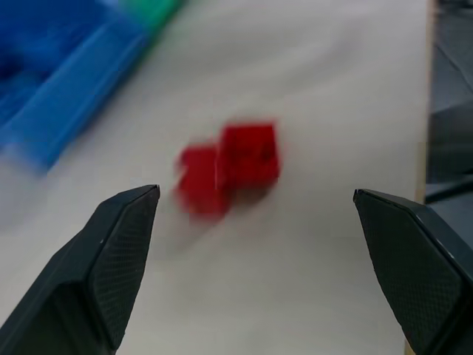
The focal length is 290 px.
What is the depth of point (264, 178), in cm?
17.2
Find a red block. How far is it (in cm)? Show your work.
Location: (248, 158)
Opposite edges: (218, 157), (278, 155)
Size in the image = sqrt((278 - 218)**2 + (157 - 155)**2) = 60 px
True size ~ 3.6 cm
Depth = focal length * true size / size in the image = 290 * 3.6 / 60 = 17.4 cm
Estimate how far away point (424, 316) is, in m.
0.065
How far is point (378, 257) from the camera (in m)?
0.084
